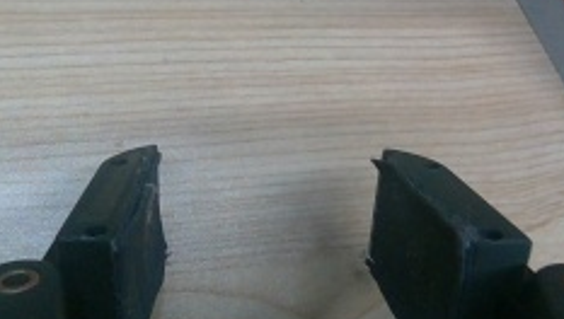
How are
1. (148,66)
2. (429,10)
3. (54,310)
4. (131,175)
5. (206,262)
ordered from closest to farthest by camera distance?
(54,310) < (131,175) < (206,262) < (148,66) < (429,10)

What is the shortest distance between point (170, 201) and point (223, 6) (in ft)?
0.199

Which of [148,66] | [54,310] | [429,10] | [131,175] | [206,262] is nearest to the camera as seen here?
[54,310]

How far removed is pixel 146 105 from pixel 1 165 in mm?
35

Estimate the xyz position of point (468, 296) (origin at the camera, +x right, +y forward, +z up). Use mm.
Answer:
(25, 75, -19)

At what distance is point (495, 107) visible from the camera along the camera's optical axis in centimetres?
14.7

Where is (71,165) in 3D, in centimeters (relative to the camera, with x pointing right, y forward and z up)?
(-4.7, 11.2, -0.1)

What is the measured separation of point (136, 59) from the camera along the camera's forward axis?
129 millimetres

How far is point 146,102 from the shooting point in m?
0.124

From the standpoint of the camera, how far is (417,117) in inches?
5.50

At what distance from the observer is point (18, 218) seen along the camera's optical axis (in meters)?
0.103

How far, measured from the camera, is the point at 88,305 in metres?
0.069

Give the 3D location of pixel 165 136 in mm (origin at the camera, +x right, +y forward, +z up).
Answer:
(-27, 120, 5)

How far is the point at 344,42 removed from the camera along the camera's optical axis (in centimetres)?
14.7

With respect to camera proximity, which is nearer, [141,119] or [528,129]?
[141,119]

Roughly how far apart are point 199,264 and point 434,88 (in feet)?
0.262

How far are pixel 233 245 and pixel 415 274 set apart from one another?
0.041 m

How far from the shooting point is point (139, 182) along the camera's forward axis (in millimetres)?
83

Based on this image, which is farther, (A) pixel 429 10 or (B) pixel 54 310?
(A) pixel 429 10

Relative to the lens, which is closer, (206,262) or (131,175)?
(131,175)

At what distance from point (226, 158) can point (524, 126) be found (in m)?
0.080

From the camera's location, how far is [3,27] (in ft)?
0.410

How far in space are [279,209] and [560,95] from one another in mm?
89
